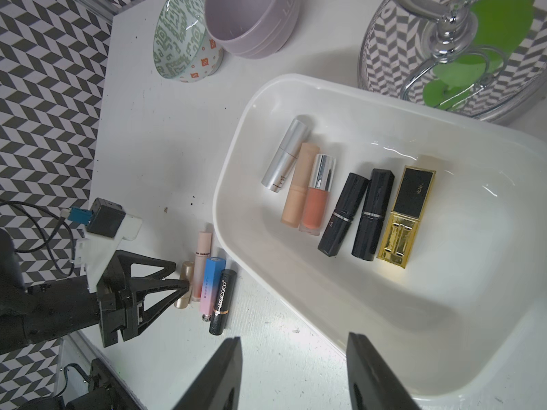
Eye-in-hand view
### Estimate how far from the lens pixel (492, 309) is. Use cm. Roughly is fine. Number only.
15

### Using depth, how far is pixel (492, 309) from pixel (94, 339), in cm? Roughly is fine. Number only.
67

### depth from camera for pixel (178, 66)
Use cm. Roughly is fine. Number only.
36

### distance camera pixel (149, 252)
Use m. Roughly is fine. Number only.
0.41

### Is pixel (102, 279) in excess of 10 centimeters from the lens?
Yes.

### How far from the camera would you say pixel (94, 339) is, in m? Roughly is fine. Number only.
0.49

